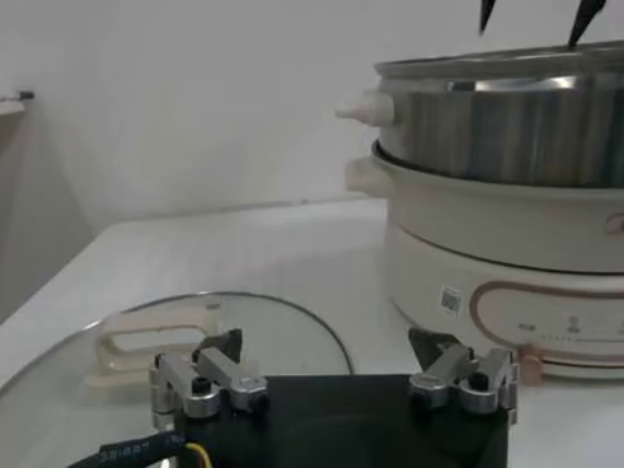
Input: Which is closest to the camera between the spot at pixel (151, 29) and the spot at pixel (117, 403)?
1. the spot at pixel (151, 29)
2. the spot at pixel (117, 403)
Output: 2.
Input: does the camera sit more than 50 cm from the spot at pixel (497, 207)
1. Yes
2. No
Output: 2.
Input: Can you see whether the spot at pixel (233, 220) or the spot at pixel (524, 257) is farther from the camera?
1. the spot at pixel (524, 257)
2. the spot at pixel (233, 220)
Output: 2.
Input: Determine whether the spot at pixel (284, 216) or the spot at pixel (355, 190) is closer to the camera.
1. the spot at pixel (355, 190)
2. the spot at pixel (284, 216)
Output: 1.
